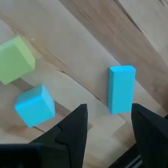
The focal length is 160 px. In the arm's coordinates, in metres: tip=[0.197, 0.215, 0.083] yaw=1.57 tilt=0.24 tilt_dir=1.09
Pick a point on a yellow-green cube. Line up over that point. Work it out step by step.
Yellow-green cube: pixel (9, 60)
Where the gripper would land: (88, 62)
Offset right in the image ≈ -0.074 m
Offset up in the image ≈ 0.021 m
Image right, in the arm's axes = (cos(yaw), sin(yaw)) = (cos(1.57), sin(1.57)) = (0.001, 1.000)
Image up, in the arm's axes = (-sin(yaw), cos(yaw)) = (-1.000, 0.001)
Move = offset right × image right + offset up × image up = -0.074 × (0.001, 1.000) + 0.021 × (-1.000, 0.001) = (-0.021, -0.074) m
Goal = tip + move = (0.197, 0.215) + (-0.021, -0.074) = (0.176, 0.141) m
Length of the move = √((-0.021)² + (-0.074)²) = 0.077 m
Lined up already (within 0.02 m)? 0.077 ≥ 0.02, so no
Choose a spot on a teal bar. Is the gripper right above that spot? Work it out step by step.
Teal bar: pixel (121, 88)
Where the gripper would land: (88, 62)
Offset right in the image ≈ 0.038 m
Offset up in the image ≈ -0.030 m
Image right, in the arm's axes = (cos(yaw), sin(yaw)) = (cos(1.57), sin(1.57)) = (0.001, 1.000)
Image up, in the arm's axes = (-sin(yaw), cos(yaw)) = (-1.000, 0.001)
Move = offset right × image right + offset up × image up = 0.038 × (0.001, 1.000) + (-0.030) × (-1.000, 0.001) = (0.030, 0.038) m
Goal = tip + move = (0.197, 0.215) + (0.030, 0.038) = (0.227, 0.253) m
Length of the move = √(0.030² + 0.038²) = 0.048 m
Lined up (within 0.02 m)? 0.048 ≥ 0.02, so no
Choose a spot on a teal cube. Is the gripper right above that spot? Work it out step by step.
Teal cube: pixel (35, 106)
Where the gripper would land: (88, 62)
Offset right in the image ≈ -0.061 m
Offset up in the image ≈ -0.029 m
Image right, in the arm's axes = (cos(yaw), sin(yaw)) = (cos(1.57), sin(1.57)) = (0.001, 1.000)
Image up, in the arm's axes = (-sin(yaw), cos(yaw)) = (-1.000, 0.001)
Move = offset right × image right + offset up × image up = -0.061 × (0.001, 1.000) + (-0.029) × (-1.000, 0.001) = (0.029, -0.061) m
Goal = tip + move = (0.197, 0.215) + (0.029, -0.061) = (0.226, 0.154) m
Length of the move = √(0.029² + (-0.061)²) = 0.068 m
Lined up (within 0.02 m)? 0.068 ≥ 0.02, so no
